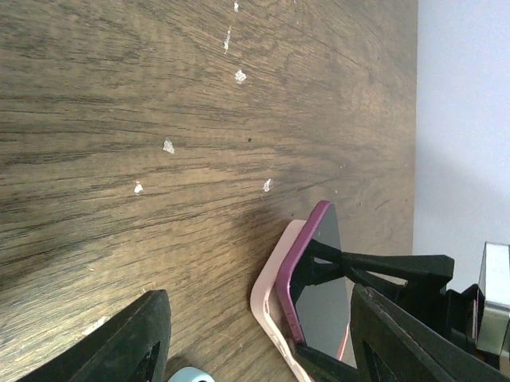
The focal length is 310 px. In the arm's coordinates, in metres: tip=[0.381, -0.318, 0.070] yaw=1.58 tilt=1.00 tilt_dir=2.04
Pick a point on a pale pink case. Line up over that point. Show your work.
Pale pink case: pixel (269, 296)
Going straight down, the gripper lands at: (145, 273)
Gap right in the image: about 0.066 m
Gap up in the image: about -0.028 m
Image right, in the arm's axes = (cos(yaw), sin(yaw)) = (cos(1.58), sin(1.58)) = (-0.009, 1.000)
Image up, in the arm's axes = (-sin(yaw), cos(yaw)) = (-1.000, -0.009)
Move = gap right * image right + gap up * image up = 0.066 * (-0.009, 1.000) + (-0.028) * (-1.000, -0.009) = (0.027, 0.066) m
Target = tip + move = (0.381, -0.318) + (0.027, 0.066) = (0.408, -0.252) m
Length of the move = sqrt(0.027^2 + 0.066^2) = 0.071 m
Lined up before moving (within 0.02 m)? 0.071 >= 0.02, so no
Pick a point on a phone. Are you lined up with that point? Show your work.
Phone: pixel (319, 279)
Going straight down, the gripper lands at: (145, 273)
Gap right in the image: about 0.117 m
Gap up in the image: about -0.031 m
Image right, in the arm's axes = (cos(yaw), sin(yaw)) = (cos(1.58), sin(1.58)) = (-0.009, 1.000)
Image up, in the arm's axes = (-sin(yaw), cos(yaw)) = (-1.000, -0.009)
Move = gap right * image right + gap up * image up = 0.117 * (-0.009, 1.000) + (-0.031) * (-1.000, -0.009) = (0.030, 0.117) m
Target = tip + move = (0.381, -0.318) + (0.030, 0.117) = (0.411, -0.201) m
Length of the move = sqrt(0.030^2 + 0.117^2) = 0.121 m
Lined up (within 0.02 m)? 0.121 >= 0.02, so no
